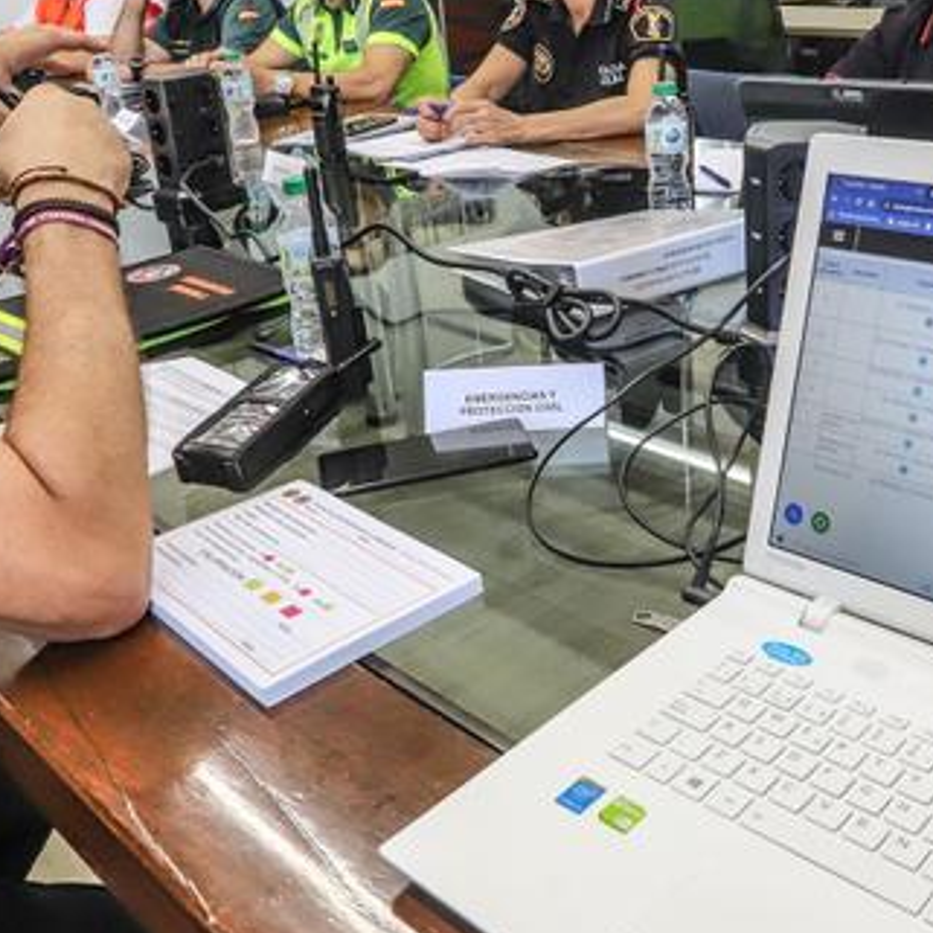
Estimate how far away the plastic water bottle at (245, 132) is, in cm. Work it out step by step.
Endpoints: (233, 61), (258, 220)
Actual size ≈ 30.1 cm
Size in the image = √((258 - 233)² + (220 - 61)²) = 161 px
Focal length ≈ 1140 px
Distance = focal length × actual size / size in the image = 1140 × 30.1 / 161 = 213.1 cm
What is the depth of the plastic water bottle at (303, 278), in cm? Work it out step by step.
Endpoints: (289, 174), (308, 361)
Actual size ≈ 19.7 cm
Size in the image = √((308 - 289)² + (361 - 174)²) = 188 px
Distance = focal length × actual size / size in the image = 1140 × 19.7 / 188 = 119.5 cm
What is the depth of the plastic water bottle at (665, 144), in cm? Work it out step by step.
Endpoints: (669, 78), (669, 210)
Actual size ≈ 19.9 cm
Size in the image = 210 - 78 = 132 px
Distance = focal length × actual size / size in the image = 1140 × 19.9 / 132 = 171.9 cm
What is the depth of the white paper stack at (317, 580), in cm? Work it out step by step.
Endpoints: (150, 609), (481, 577)
Actual size ≈ 22.9 cm
Size in the image = √((481 - 150)² + (609 - 577)²) = 333 px
Distance = focal length × actual size / size in the image = 1140 × 22.9 / 333 = 78.4 cm
